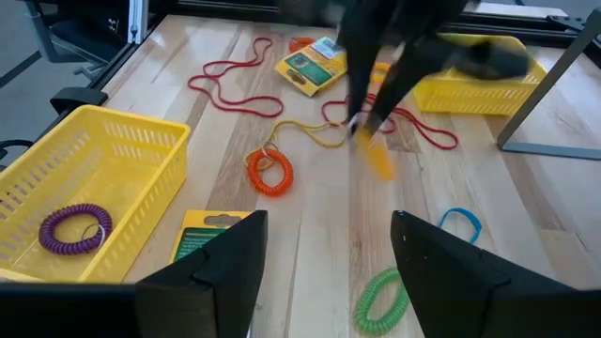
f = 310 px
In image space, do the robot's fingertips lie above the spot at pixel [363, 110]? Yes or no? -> no
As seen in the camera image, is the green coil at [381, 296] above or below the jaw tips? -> below
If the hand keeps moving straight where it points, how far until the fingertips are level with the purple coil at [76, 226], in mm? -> 131 mm
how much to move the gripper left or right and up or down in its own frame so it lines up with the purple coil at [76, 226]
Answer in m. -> 0.205 m left; 0.082 m down
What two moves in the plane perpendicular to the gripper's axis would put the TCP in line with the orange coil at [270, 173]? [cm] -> 4.2 cm left; 5.8 cm down
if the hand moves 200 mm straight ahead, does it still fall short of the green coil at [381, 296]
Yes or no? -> no
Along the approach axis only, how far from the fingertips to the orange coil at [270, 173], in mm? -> 197 mm
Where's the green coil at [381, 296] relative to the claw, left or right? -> right
